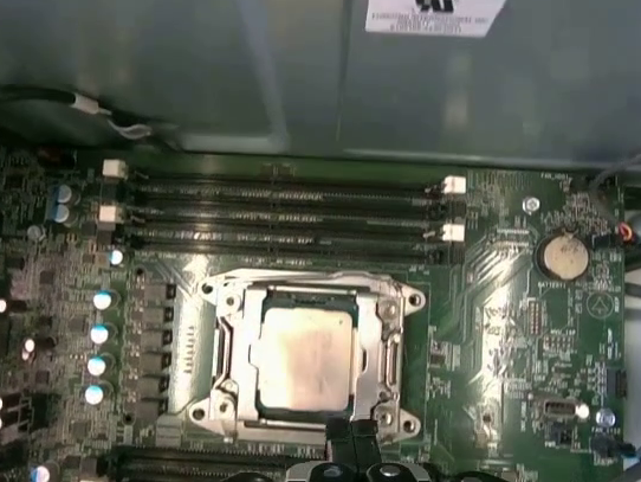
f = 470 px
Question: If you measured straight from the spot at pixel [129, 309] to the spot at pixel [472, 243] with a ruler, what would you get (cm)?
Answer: 15.9

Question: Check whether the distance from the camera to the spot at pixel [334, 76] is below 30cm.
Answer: yes

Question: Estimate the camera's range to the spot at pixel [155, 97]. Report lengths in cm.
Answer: 17.5

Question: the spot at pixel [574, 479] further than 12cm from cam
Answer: yes

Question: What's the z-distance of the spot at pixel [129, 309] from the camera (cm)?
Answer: 21.2

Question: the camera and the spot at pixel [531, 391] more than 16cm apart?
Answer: yes

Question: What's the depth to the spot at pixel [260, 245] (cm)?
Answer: 21.3

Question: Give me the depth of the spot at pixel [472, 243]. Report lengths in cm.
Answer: 21.5

